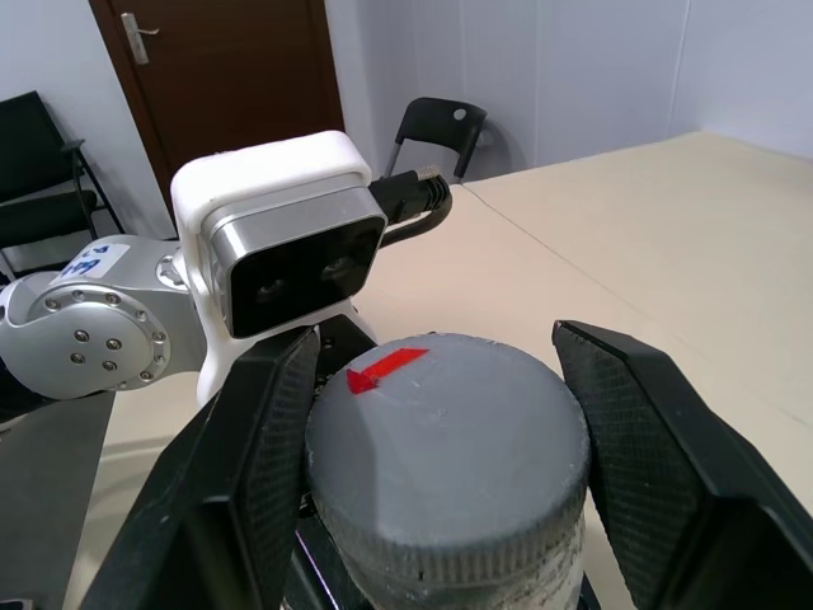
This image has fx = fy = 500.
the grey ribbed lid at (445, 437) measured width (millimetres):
43
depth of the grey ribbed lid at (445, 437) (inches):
3
